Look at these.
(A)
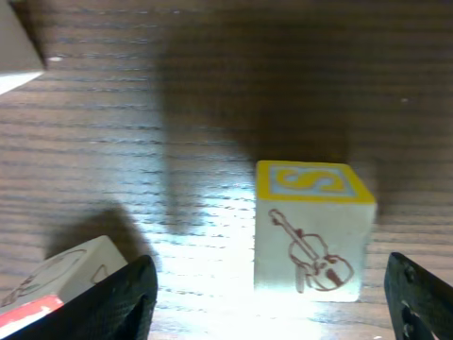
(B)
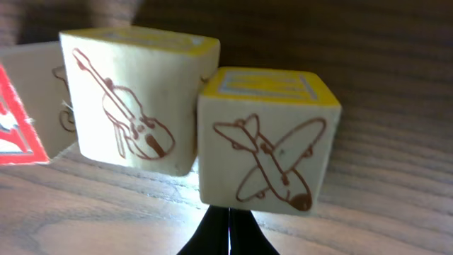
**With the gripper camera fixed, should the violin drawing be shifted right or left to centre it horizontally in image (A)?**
left

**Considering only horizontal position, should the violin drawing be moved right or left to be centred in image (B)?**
right

